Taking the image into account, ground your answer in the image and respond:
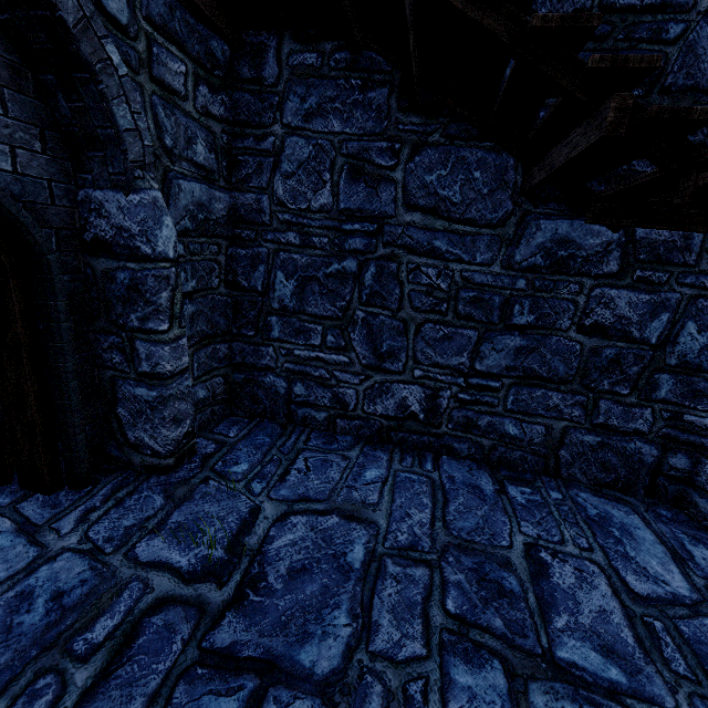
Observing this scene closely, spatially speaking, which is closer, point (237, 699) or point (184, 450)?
point (237, 699)

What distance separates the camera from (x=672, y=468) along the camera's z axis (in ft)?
13.6

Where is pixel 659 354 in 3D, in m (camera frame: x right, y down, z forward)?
(3.37, 0.01, 3.90)

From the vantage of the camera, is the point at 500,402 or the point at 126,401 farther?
the point at 500,402

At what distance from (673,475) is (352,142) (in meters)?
5.35

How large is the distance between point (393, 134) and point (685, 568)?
205 inches

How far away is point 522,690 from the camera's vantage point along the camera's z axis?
224 centimetres

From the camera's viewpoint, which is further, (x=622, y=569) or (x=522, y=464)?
(x=522, y=464)

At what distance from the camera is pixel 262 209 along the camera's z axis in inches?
175

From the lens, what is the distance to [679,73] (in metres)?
3.26

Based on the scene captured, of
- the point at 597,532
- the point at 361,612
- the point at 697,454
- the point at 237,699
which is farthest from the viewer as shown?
the point at 697,454

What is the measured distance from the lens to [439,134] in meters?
3.80

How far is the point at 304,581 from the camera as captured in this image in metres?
2.81

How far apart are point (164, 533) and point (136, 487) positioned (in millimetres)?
791

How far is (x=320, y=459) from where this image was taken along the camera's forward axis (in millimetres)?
4406

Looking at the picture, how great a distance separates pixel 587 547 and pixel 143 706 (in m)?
3.77

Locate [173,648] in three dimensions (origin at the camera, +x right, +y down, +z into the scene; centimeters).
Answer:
(-116, 189, 227)

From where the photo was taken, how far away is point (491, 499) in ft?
13.1

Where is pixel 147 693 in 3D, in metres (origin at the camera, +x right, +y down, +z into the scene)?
(-1.19, 1.95, 2.04)

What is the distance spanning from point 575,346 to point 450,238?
190 centimetres

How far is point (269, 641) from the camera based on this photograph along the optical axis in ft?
7.77

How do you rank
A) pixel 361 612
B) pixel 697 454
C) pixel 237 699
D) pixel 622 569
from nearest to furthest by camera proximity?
pixel 237 699 → pixel 361 612 → pixel 622 569 → pixel 697 454

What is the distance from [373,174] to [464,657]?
4461mm
